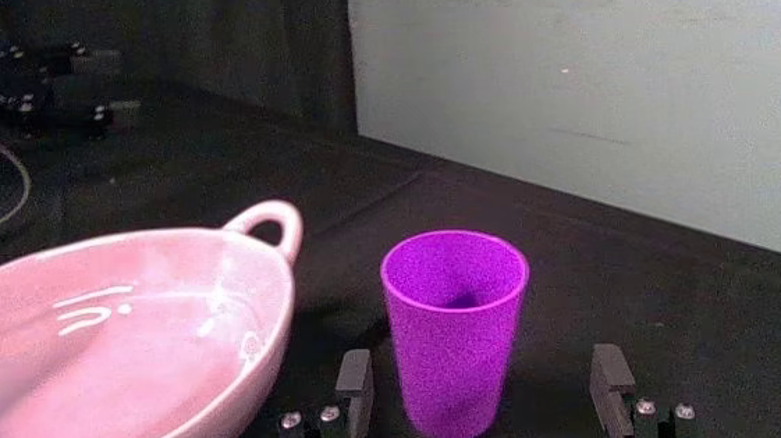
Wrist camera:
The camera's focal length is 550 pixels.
The overall length of the cup works out to 9.6 cm.
From the image, the width of the cup is estimated at 5.4 cm.
The camera sees the cup at a depth of 28.0 cm.
